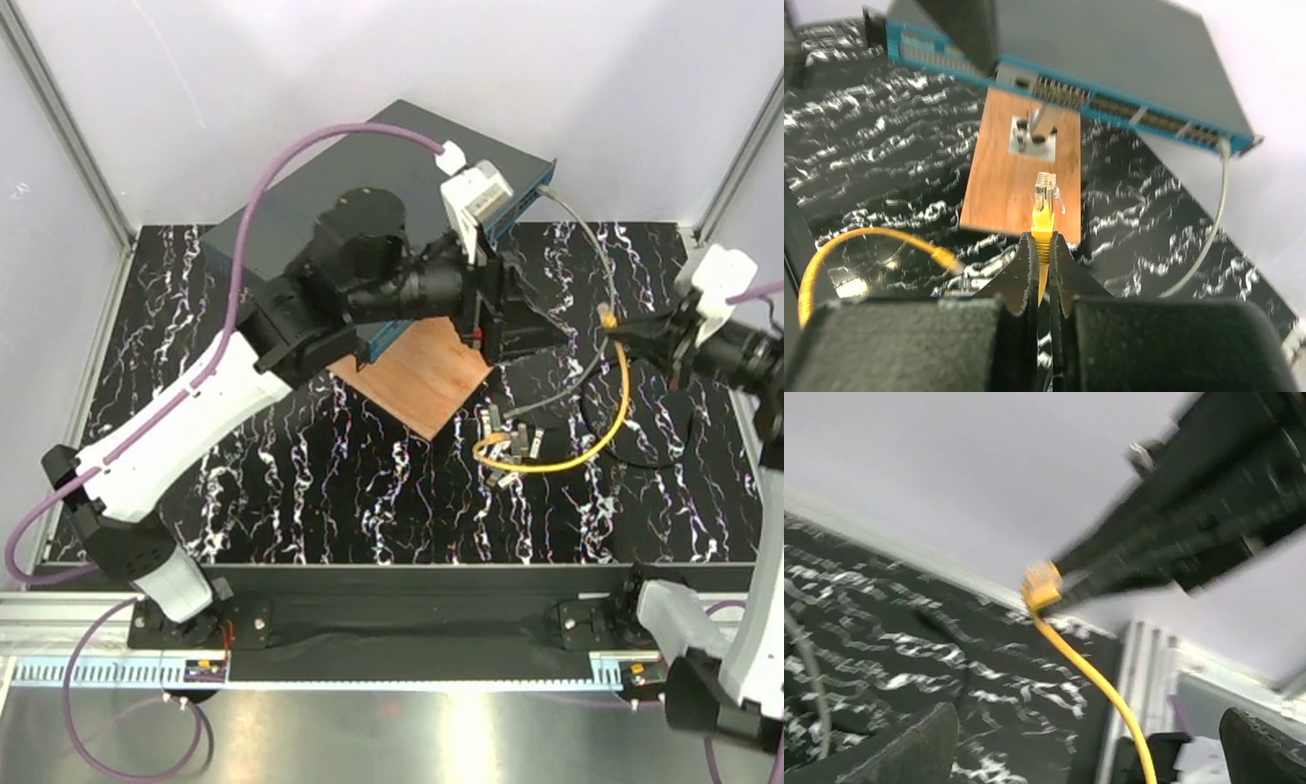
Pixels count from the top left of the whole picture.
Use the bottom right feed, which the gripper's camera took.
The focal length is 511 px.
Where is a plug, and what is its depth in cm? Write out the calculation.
Location: (1041, 584)
Opposite edges: (1021, 596), (1060, 574)
Apparent size = sqrt((1060 - 1021)^2 + (596 - 574)^2) = 45 px
Actual size ≈ 1.9 cm
Distance from the camera = focal length * actual size / apparent size = 511 * 1.9 / 45 = 21.6 cm
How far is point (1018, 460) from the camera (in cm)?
63.0
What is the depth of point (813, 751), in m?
0.531
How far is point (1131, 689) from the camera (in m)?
0.743
